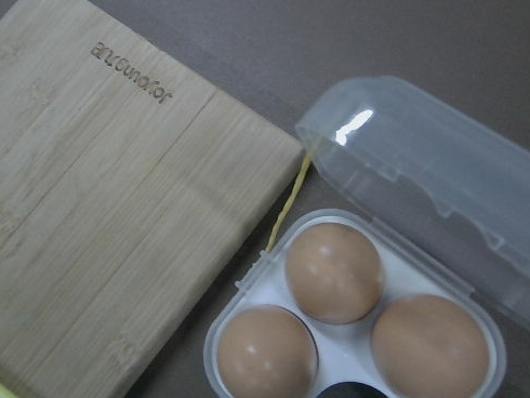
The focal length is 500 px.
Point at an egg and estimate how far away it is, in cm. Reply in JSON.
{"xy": [266, 348], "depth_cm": 20.5}
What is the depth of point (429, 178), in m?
0.130
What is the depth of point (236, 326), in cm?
22.0
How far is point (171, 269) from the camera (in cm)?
26.9
